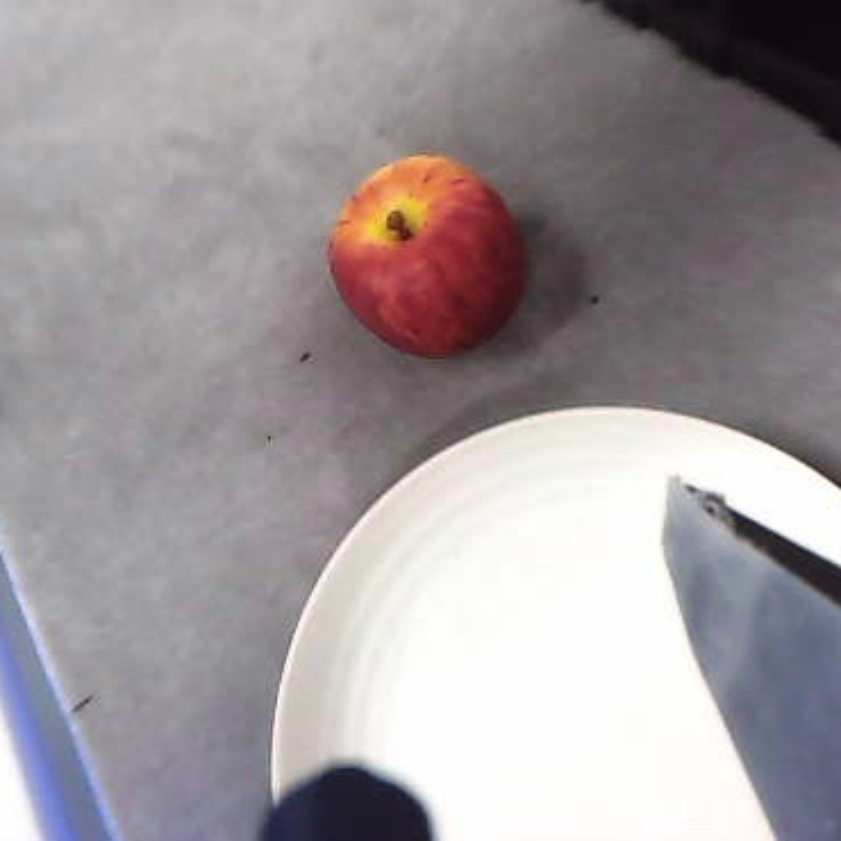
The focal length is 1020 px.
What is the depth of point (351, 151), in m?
0.484
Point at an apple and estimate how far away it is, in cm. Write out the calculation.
Position in the image: (426, 253)
Endpoints: (359, 188), (499, 327)
Span in the image = sqrt((499 - 359)^2 + (327 - 188)^2) = 197 px
True span: about 7.4 cm
Depth = focal length * true span / span in the image = 1020 * 7.4 / 197 = 38.3 cm
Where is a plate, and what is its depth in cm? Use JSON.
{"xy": [492, 655], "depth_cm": 33.7}
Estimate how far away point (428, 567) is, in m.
0.354
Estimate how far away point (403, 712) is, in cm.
33.5
